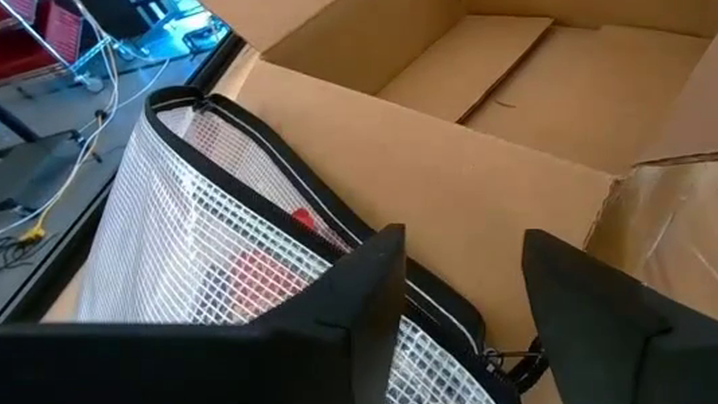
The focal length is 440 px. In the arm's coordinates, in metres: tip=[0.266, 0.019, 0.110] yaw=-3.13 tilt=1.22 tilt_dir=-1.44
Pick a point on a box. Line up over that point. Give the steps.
Box: pixel (491, 69)
Going straight down, the gripper lands at: (503, 340)
Gap right in the image ≈ 0.016 m (as if seen from straight overhead; perspective puts the point's pixel left of the landing spot)
Gap up in the image ≈ 0.259 m
Image right, in the arm's axes = (cos(yaw), sin(yaw)) = (cos(-3.13), sin(-3.13)) = (-1.000, -0.012)
Image up, in the arm's axes = (-sin(yaw), cos(yaw)) = (0.012, -1.000)
Move = gap right * image right + gap up * image up = 0.016 * (-1.000, -0.012) + 0.259 * (0.012, -1.000) = (-0.013, -0.259) m
Goal = tip + move = (0.266, 0.019) + (-0.013, -0.259) = (0.253, -0.240) m
Distance to move = sqrt((-0.013)^2 + (-0.259)^2) = 0.259 m
Lined up before moving (within 0.02 m)? 0.259 >= 0.02, so no
